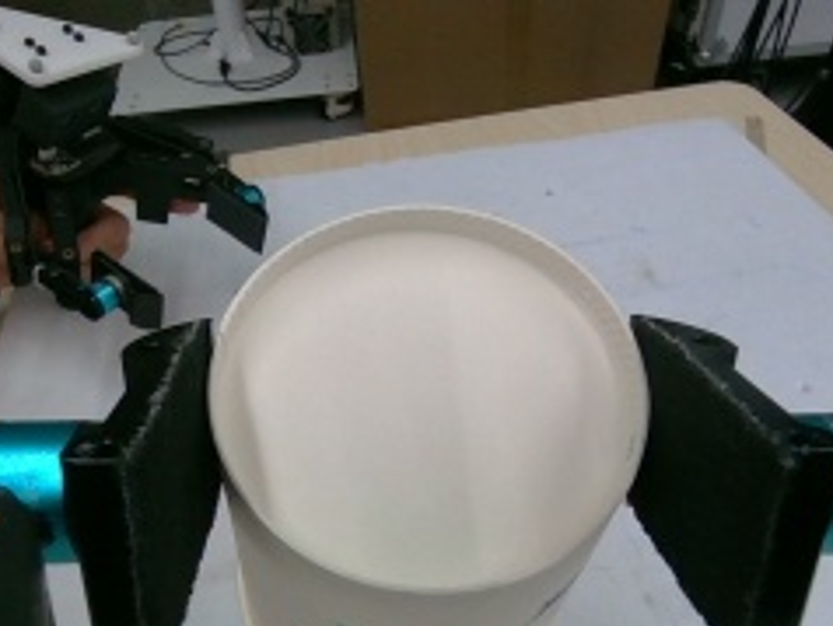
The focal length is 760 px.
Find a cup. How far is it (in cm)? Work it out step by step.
Pixel: (428, 393)
Endpoints: (229, 503), (643, 435)
Span in the image = sqrt((643 - 229)^2 + (503 - 435)^2) = 420 px
Actual span ≈ 5.1 cm
Depth = focal length * actual span / span in the image = 760 * 5.1 / 420 = 9.2 cm
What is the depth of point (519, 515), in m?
0.090
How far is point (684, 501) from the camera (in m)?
0.091
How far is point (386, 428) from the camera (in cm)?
9.5
